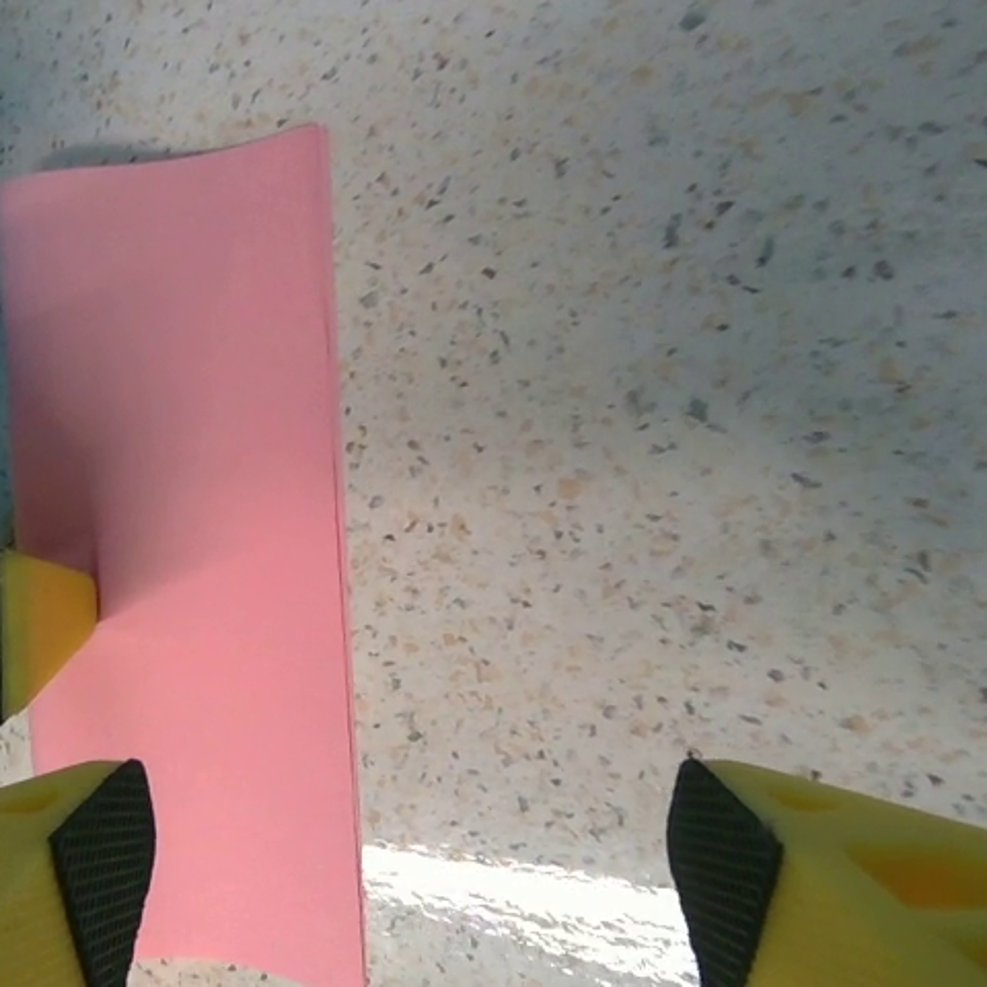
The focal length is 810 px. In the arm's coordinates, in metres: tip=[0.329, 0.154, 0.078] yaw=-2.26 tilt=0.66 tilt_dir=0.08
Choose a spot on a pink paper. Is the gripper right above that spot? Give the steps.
Pink paper: pixel (169, 299)
Where the gripper would land: (579, 680)
Gap right in the picture: about -0.101 m
Gap up in the picture: about 0.085 m
Picture right, in the arm's axes = (cos(yaw), sin(yaw)) = (cos(-2.26), sin(-2.26)) = (-0.636, -0.772)
Picture up, in the arm's axes = (-sin(yaw), cos(yaw)) = (0.772, -0.636)
Move = gap right * picture right + gap up * picture up = -0.101 * (-0.636, -0.772) + 0.085 * (0.772, -0.636) = (0.130, 0.024) m
Goal = tip + move = (0.329, 0.154) + (0.130, 0.024) = (0.459, 0.178) m
Length of the move = sqrt(0.130^2 + 0.024^2) = 0.132 m
Lined up (within 0.02 m)? 0.132 >= 0.02, so no
